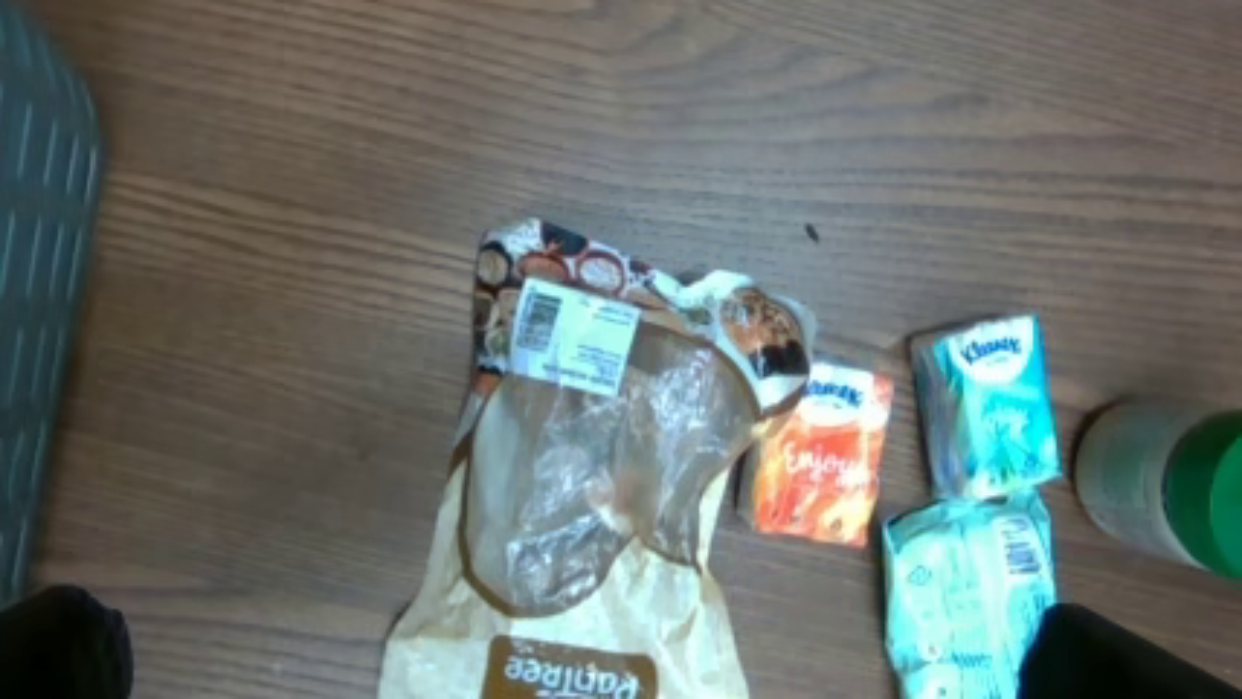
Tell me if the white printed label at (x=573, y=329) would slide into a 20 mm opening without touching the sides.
No
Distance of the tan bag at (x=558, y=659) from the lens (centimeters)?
37.5 cm from the camera.
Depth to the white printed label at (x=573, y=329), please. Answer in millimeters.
The camera is 378 mm from the white printed label at (x=573, y=329).
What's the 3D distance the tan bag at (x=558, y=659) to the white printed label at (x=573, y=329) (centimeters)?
approx 13.2 cm
